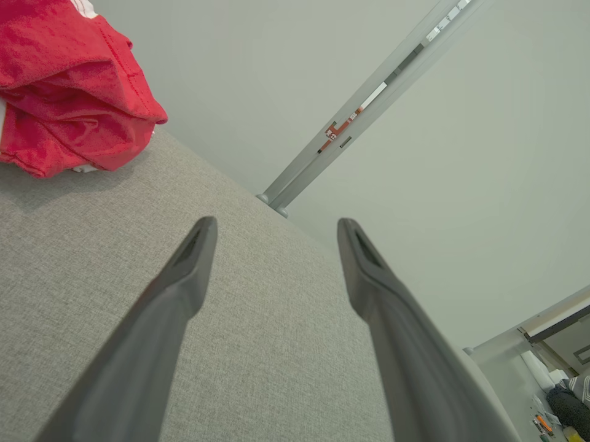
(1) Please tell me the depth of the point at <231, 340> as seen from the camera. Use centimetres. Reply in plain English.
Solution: The point at <231, 340> has a depth from the camera of 24.9 cm.
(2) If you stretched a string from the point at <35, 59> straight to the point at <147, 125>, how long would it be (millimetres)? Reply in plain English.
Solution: The point at <35, 59> and the point at <147, 125> are 112 mm apart.
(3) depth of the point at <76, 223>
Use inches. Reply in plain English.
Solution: The camera is separated from the point at <76, 223> by 8.5 in.
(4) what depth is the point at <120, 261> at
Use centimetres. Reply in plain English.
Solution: The range from the camera to the point at <120, 261> is 22.2 cm.
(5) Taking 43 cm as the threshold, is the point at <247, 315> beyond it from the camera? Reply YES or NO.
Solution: NO
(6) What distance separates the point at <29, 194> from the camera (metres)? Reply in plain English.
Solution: The point at <29, 194> has a depth from the camera of 0.202 m.
